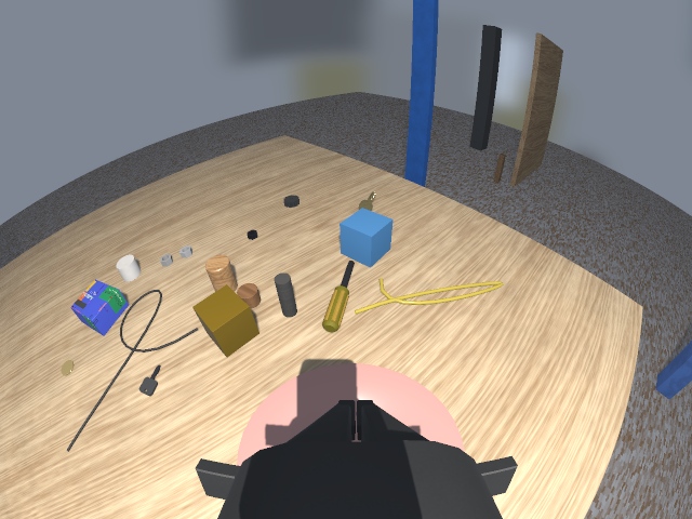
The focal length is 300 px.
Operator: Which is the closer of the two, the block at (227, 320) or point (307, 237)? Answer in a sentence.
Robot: Of the block at (227, 320) and point (307, 237), the one in front from the camera's view is the block at (227, 320).
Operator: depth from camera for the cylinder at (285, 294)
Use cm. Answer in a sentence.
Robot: The estimated depth of the cylinder at (285, 294) from the camera is 32.6 cm.
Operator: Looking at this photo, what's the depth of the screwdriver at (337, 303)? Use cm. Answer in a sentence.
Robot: In camera coordinates, the screwdriver at (337, 303) has a depth of 34.1 cm.
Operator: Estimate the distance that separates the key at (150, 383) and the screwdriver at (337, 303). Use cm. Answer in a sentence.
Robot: The real-world distance between the key at (150, 383) and the screwdriver at (337, 303) is approximately 23.9 cm.
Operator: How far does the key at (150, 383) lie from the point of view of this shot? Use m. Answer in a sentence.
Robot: The estimated depth of the key at (150, 383) from the camera is 0.268 m.
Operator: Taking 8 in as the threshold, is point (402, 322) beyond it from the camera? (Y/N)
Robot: Y
